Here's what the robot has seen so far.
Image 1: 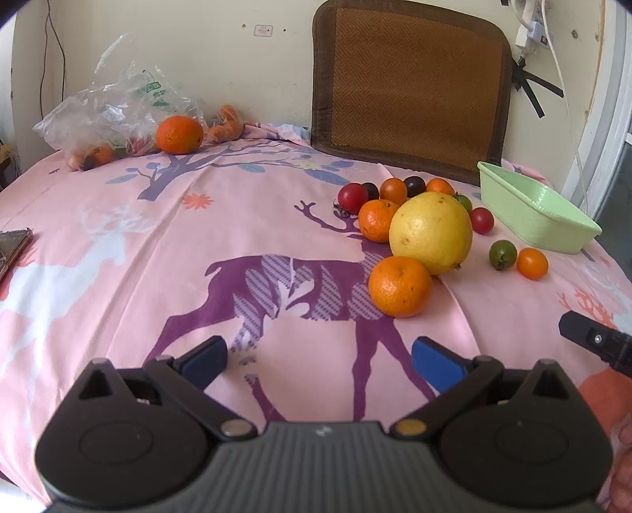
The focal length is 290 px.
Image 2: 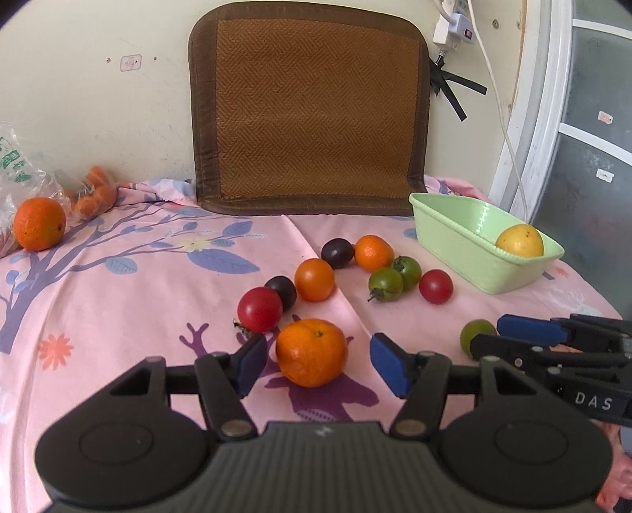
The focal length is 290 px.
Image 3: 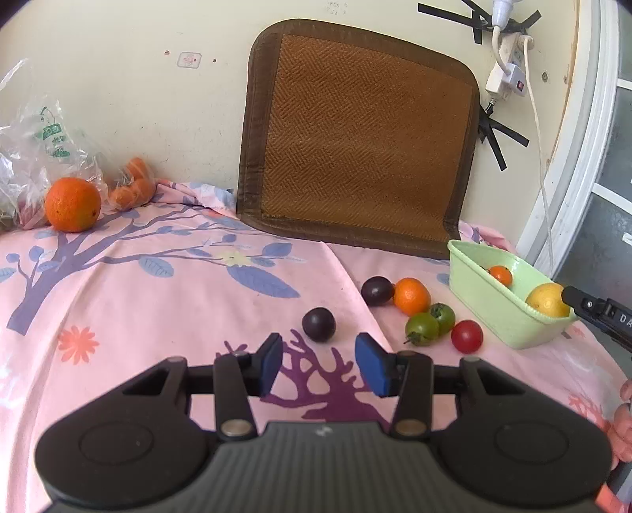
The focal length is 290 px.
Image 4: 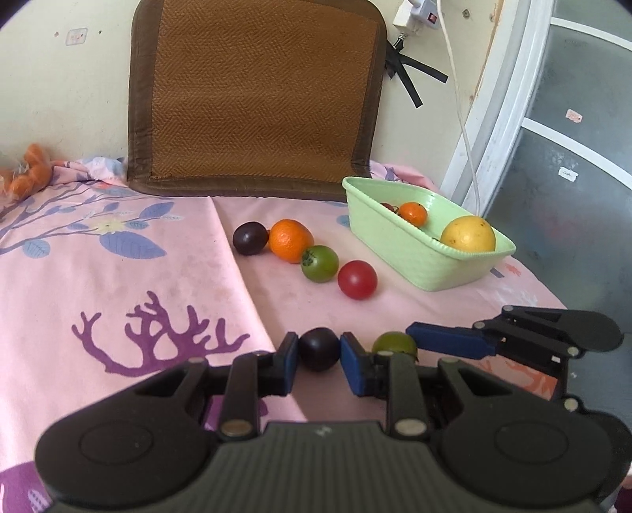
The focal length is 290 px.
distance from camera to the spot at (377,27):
34.3 centimetres
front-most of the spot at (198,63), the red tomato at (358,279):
The red tomato at (358,279)
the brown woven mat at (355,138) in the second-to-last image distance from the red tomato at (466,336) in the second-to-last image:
32.2 centimetres
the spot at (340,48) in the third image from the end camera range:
34.6 centimetres
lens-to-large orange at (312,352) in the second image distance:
14.3 centimetres
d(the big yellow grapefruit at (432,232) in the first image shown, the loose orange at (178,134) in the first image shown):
37.1 centimetres
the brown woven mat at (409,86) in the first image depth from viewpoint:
44.3 centimetres
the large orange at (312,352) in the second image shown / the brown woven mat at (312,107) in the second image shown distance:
37.9 centimetres
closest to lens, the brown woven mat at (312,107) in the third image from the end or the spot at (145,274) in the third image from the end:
The spot at (145,274) in the third image from the end
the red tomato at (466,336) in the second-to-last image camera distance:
22.4 centimetres
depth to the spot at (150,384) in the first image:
7.7 centimetres
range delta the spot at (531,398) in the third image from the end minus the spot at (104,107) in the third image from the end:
-23.2 centimetres
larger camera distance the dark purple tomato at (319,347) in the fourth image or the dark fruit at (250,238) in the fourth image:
The dark fruit
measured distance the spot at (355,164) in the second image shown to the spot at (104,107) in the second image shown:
41.5 centimetres
